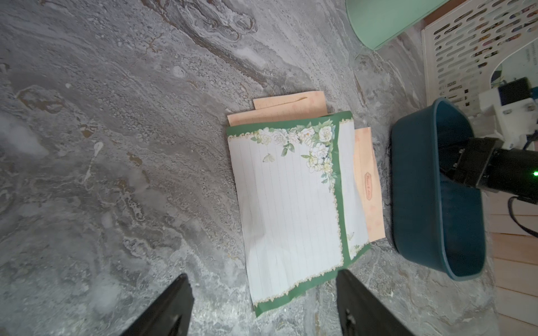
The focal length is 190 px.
If the dark teal storage box at pixel (438,217) were knocked straight sideways toward the closer of the photo's left and right edges, which edge would it head for, left or right?
right

In an unaltered print of this photo, which half, left or right, should you tell a friend to check for the dark teal storage box at pixel (438,217)?
right

